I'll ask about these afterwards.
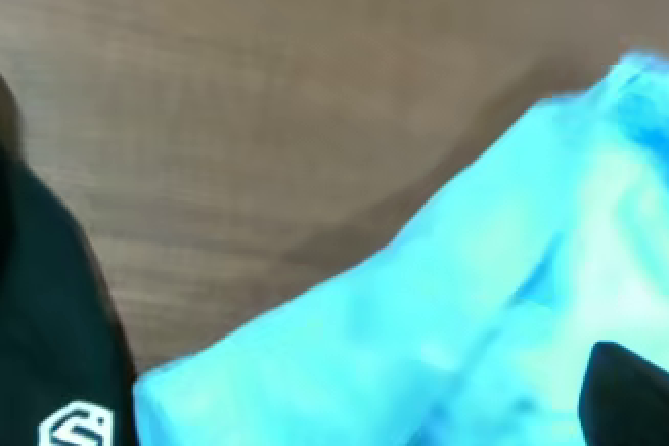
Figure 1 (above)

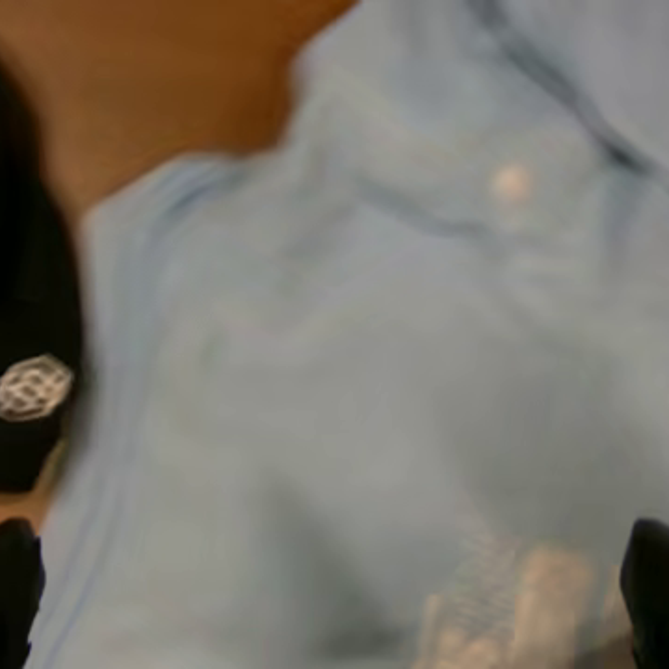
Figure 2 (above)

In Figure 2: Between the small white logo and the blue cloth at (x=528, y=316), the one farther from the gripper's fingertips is the blue cloth.
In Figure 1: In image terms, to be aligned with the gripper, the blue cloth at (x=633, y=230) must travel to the left.
